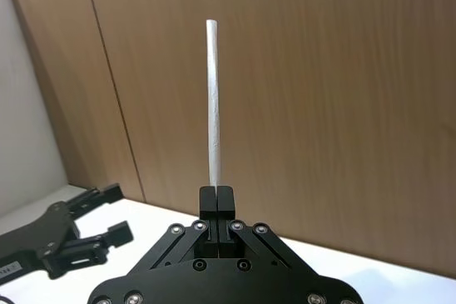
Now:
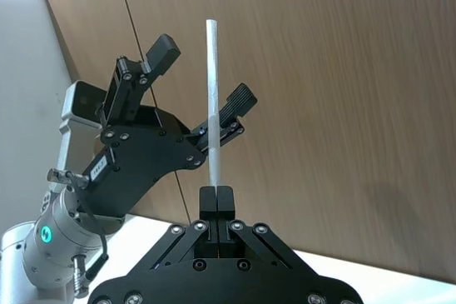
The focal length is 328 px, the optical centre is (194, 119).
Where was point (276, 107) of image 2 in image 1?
[228, 87]
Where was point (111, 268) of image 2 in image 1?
hidden
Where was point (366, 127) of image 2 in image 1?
[310, 112]
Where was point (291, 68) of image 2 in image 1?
[243, 49]
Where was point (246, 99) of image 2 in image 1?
moved
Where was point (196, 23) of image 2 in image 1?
out of view
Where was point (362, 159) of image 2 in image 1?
[305, 143]
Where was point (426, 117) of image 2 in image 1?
[364, 104]
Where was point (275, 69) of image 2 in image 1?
[228, 49]
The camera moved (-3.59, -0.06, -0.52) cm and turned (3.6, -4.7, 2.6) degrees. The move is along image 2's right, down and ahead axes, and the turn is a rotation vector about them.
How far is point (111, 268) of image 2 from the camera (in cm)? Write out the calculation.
Same point in image 1: hidden, so can't triangulate
Estimated depth ~ 69.3 cm
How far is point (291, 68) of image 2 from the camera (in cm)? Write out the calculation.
Same point in image 1: (243, 49)
Lens distortion: small
With the camera's turn undone = (243, 49) rotated by (-3.6, 4.7, -2.6) degrees = (267, 67)
Shift in x = 267 - 291 = -24 px
Pixels from centre = 267 - 194 = 73 px
Depth = (focal length * move right - pixels from centre * move ahead) / shift = (328 * (-3.59) - 73 * (-0.52)) / (-24) = (-1177.52 - (-37.96)) / (-24) = -1139.56 / (-24) = 47.5 cm
